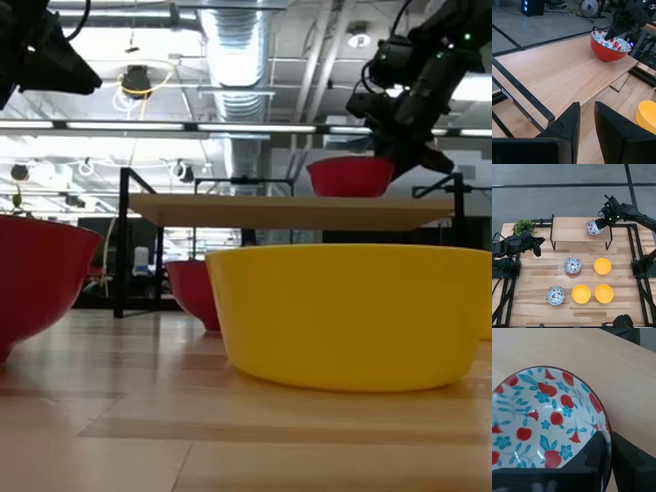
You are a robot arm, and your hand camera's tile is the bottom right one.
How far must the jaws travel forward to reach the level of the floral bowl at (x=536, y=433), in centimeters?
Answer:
Around 2.7 cm.
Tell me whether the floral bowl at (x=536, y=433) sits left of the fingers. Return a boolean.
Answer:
True
